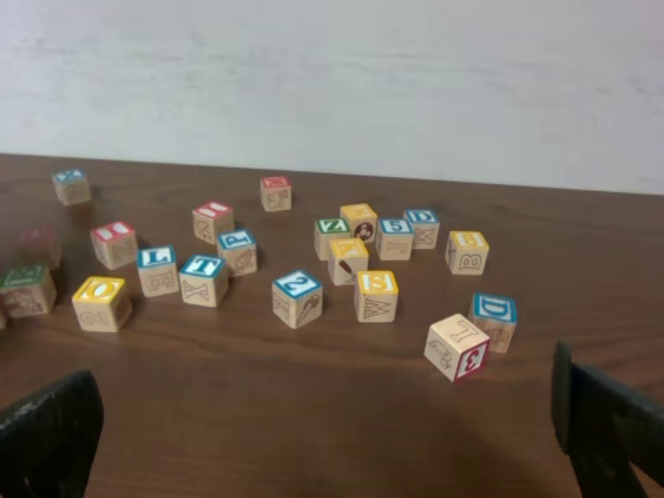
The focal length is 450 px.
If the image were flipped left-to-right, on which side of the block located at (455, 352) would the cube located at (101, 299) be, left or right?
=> right
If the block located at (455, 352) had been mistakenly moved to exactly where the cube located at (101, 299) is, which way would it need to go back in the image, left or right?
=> right
